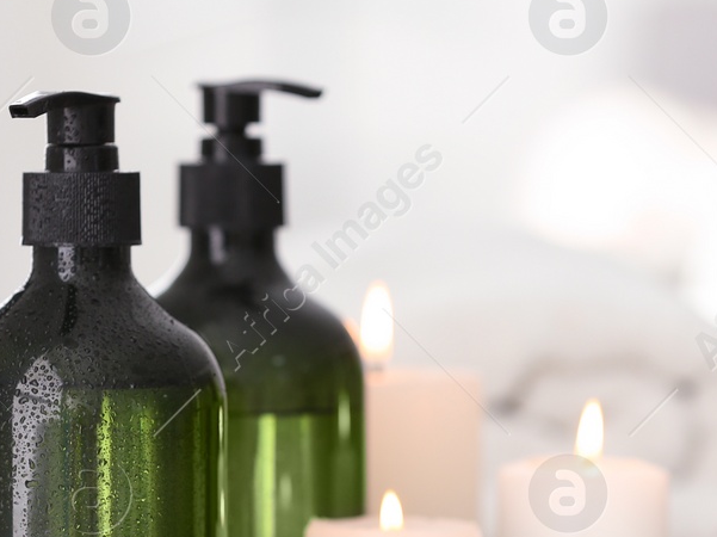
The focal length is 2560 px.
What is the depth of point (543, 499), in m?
0.808
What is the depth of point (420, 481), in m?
0.881
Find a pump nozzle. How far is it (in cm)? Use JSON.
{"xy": [79, 176], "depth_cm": 71.4}
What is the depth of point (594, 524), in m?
0.807
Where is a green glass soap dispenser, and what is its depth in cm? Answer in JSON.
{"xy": [269, 383], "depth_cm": 79.7}
